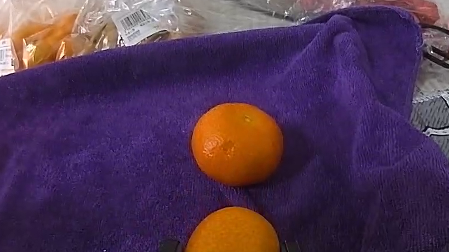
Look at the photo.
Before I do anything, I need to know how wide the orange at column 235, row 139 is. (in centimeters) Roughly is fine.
4 cm
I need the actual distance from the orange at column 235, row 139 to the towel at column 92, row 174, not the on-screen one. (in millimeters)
86 mm
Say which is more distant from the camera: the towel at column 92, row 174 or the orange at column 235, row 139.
the towel
